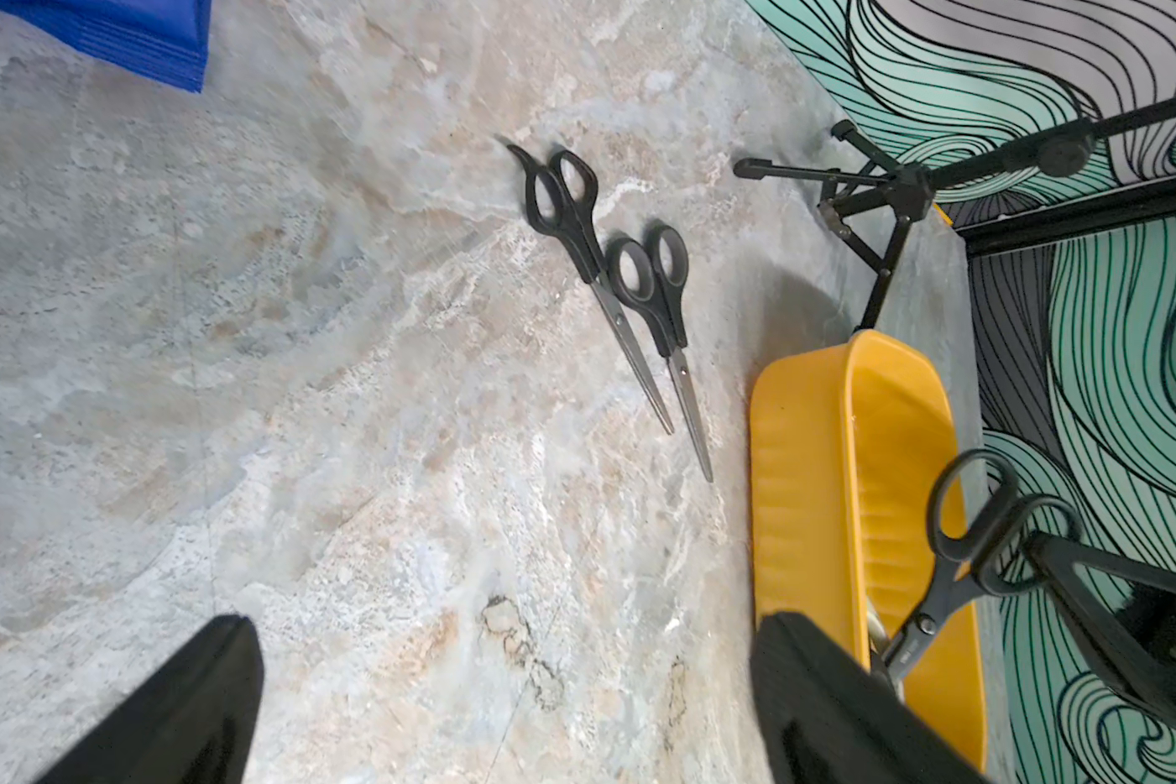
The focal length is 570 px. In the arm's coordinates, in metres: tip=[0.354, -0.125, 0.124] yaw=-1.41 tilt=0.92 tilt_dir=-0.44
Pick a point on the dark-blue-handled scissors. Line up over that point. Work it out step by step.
Dark-blue-handled scissors: pixel (571, 222)
Where the gripper would land: (298, 561)
Gap right in the image ~ 0.116 m
Gap up in the image ~ 0.137 m
Image right, in the arm's axes = (cos(yaw), sin(yaw)) = (cos(-1.41), sin(-1.41)) = (0.160, -0.987)
Image up, in the arm's axes = (-sin(yaw), cos(yaw)) = (0.987, 0.160)
Move = gap right * image right + gap up * image up = 0.116 * (0.160, -0.987) + 0.137 * (0.987, 0.160) = (0.154, -0.093) m
Goal = tip + move = (0.354, -0.125) + (0.154, -0.093) = (0.508, -0.218) m
Distance to move = sqrt(0.154**2 + (-0.093)**2) = 0.180 m
Lined up already (within 0.02 m)? 0.180 >= 0.02, so no
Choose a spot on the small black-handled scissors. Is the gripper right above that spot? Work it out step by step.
Small black-handled scissors: pixel (985, 548)
Where the gripper would land: (298, 561)
Gap right in the image ~ 0.351 m
Gap up in the image ~ -0.013 m, ignoring height (the point only appears above the landing spot because of the viewpoint)
Image right, in the arm's axes = (cos(yaw), sin(yaw)) = (cos(-1.41), sin(-1.41)) = (0.160, -0.987)
Image up, in the arm's axes = (-sin(yaw), cos(yaw)) = (0.987, 0.160)
Move = gap right * image right + gap up * image up = 0.351 * (0.160, -0.987) + (-0.013) * (0.987, 0.160) = (0.043, -0.349) m
Goal = tip + move = (0.354, -0.125) + (0.043, -0.349) = (0.397, -0.474) m
Distance to move = sqrt(0.043**2 + (-0.349)**2) = 0.352 m
Lined up (within 0.02 m)? 0.352 >= 0.02, so no
